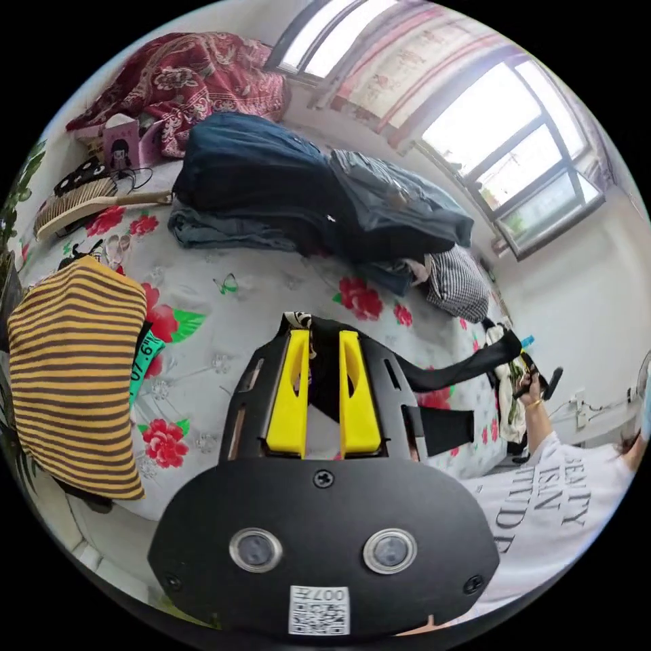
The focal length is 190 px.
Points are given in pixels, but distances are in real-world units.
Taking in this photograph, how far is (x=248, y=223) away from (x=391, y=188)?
290 mm

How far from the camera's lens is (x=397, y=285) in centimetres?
46.0

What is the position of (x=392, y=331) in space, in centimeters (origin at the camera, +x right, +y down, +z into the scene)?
(16.9, 0.3, 49.0)

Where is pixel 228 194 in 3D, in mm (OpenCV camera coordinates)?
(-179, -242, 262)

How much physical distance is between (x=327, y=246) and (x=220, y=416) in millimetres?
430

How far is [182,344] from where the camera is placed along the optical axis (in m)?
0.254

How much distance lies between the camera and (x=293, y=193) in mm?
321

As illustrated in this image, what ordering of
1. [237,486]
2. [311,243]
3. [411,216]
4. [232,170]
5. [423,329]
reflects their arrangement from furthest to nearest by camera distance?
1. [423,329]
2. [311,243]
3. [411,216]
4. [232,170]
5. [237,486]

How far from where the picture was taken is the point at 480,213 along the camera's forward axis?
3.917 ft

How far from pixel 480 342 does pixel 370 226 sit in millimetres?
915

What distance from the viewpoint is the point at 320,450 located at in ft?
0.973

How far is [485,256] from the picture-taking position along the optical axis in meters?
1.520

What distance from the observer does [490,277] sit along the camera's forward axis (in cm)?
163.5

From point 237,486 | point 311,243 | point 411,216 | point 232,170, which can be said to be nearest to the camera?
point 237,486

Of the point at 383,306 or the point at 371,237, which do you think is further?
the point at 383,306

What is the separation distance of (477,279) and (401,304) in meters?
0.312

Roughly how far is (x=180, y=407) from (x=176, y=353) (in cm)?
8.5

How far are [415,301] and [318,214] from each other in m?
0.410

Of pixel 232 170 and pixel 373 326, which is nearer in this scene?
pixel 232 170

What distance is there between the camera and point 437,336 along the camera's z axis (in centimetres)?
59.1

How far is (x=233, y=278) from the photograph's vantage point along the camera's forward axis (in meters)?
0.337

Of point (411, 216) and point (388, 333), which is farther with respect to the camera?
point (388, 333)

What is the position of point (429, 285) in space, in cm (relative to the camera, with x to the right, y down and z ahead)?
(33.4, -14.8, 57.1)
